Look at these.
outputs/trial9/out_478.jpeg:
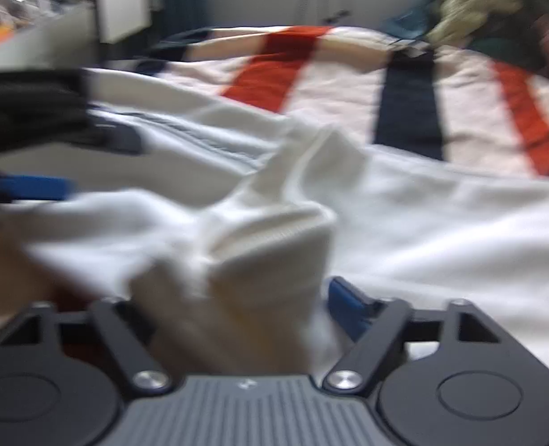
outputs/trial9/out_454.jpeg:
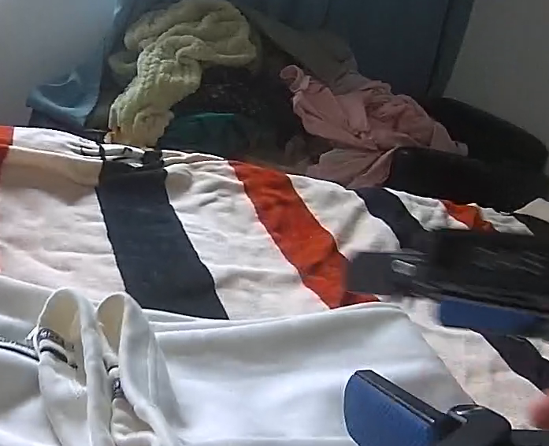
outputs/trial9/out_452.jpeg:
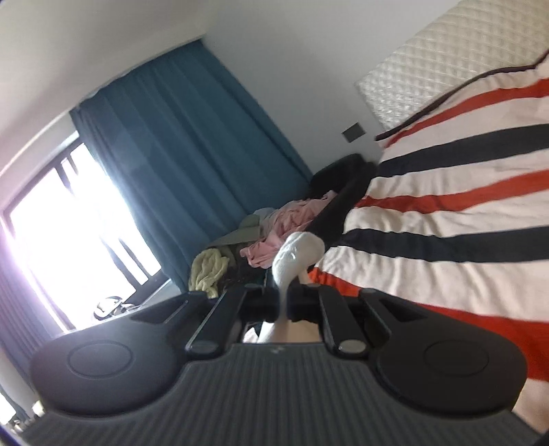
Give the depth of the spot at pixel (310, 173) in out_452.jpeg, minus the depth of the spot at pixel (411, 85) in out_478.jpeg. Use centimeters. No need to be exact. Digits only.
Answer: 176
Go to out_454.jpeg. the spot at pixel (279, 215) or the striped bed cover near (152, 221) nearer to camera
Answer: striped bed cover near (152, 221)
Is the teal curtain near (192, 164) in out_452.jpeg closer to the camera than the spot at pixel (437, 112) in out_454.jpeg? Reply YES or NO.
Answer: YES.
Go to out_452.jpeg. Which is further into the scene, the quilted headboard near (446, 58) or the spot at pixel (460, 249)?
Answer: quilted headboard near (446, 58)
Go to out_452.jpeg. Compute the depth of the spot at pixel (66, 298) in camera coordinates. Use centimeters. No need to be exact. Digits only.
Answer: 151
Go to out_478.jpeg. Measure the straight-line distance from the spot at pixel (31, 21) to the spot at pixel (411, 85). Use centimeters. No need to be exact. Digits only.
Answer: 162
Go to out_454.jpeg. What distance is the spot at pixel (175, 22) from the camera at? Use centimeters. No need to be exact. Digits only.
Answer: 165
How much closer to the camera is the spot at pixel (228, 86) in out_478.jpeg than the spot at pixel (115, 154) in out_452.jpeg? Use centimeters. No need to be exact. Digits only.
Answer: 121
